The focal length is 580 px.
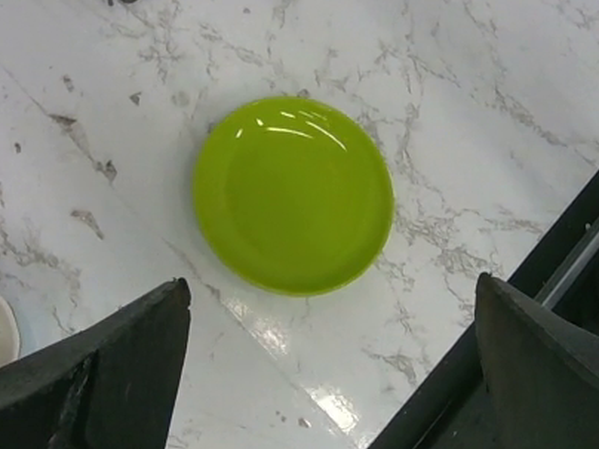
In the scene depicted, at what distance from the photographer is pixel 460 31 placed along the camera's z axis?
20.80 inches

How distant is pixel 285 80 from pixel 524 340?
0.386 m

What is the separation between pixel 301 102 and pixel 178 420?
0.243 m

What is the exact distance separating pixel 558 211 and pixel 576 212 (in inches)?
1.09

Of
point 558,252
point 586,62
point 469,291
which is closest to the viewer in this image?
point 469,291

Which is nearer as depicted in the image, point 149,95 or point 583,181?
point 149,95

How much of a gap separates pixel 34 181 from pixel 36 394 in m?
0.347

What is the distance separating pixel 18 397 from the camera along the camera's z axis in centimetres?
7.8

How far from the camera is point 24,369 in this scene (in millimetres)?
93

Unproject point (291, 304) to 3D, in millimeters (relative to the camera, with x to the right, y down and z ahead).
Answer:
(-5, 58, 425)

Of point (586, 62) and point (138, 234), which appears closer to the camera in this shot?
point (138, 234)

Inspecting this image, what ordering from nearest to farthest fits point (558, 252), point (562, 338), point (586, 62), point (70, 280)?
1. point (562, 338)
2. point (70, 280)
3. point (558, 252)
4. point (586, 62)

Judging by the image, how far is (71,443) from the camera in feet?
0.285

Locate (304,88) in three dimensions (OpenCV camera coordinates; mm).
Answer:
(5, -110, 468)

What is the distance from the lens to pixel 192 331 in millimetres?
401

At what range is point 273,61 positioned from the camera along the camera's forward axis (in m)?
0.465

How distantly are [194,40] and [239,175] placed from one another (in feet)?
0.370

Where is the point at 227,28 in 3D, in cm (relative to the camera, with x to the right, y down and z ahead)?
(-5.6, -15.4, 45.9)

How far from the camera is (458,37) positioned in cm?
52.6

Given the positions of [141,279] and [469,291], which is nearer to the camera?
[141,279]

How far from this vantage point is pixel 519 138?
1.708 ft

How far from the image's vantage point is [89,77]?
1.377ft

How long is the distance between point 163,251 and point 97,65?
14.2 cm
